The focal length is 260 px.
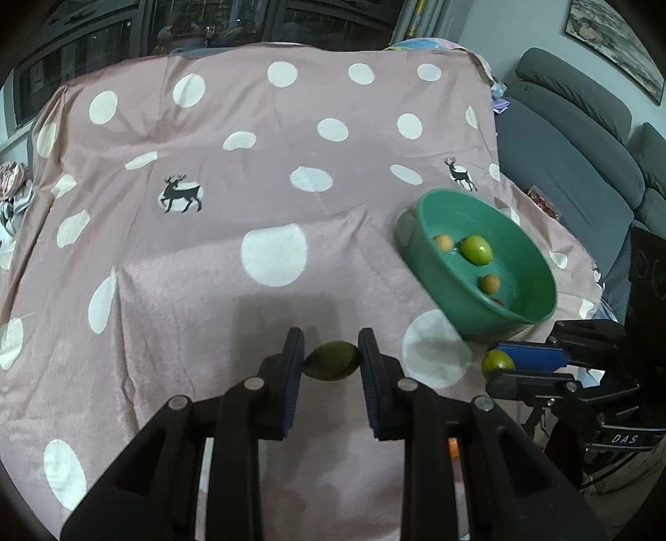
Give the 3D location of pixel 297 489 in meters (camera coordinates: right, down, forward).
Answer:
(-0.026, 0.155, 0.131)

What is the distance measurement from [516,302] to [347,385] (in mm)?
257

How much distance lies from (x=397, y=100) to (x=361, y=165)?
266mm

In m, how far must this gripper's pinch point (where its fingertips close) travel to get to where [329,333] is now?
0.096

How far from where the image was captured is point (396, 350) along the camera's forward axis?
0.217 meters

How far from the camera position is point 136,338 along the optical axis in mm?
158

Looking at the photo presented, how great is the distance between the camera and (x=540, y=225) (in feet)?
1.755

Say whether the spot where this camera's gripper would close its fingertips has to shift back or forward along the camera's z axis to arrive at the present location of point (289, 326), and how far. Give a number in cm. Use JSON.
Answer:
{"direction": "forward", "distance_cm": 9.1}

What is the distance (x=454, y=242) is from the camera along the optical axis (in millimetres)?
342

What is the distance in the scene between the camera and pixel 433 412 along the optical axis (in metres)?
0.064

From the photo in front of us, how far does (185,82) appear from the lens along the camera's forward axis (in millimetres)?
326

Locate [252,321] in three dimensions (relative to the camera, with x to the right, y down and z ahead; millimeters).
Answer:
(-73, 44, 216)

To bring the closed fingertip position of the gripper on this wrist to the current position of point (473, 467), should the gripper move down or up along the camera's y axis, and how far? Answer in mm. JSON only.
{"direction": "down", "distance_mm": 22}

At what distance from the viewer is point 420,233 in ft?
0.776

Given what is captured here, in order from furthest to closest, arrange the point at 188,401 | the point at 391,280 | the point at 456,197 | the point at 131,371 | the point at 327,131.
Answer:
1. the point at 327,131
2. the point at 456,197
3. the point at 391,280
4. the point at 131,371
5. the point at 188,401

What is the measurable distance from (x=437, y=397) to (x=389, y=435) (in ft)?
0.064

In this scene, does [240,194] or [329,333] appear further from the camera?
[240,194]

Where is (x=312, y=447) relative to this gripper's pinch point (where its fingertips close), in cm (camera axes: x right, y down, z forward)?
(-1.6, 9.6, 2.7)

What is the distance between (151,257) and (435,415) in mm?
250

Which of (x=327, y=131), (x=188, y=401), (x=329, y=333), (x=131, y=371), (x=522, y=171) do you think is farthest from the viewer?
(x=522, y=171)

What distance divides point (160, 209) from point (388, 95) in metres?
0.563

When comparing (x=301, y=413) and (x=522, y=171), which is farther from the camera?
(x=522, y=171)

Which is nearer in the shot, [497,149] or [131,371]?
[131,371]

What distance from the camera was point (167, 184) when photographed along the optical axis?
1.014 feet

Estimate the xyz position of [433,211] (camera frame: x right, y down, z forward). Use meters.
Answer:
(0.128, -0.079, 0.306)

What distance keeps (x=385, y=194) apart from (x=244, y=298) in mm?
282

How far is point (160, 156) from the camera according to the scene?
0.358m
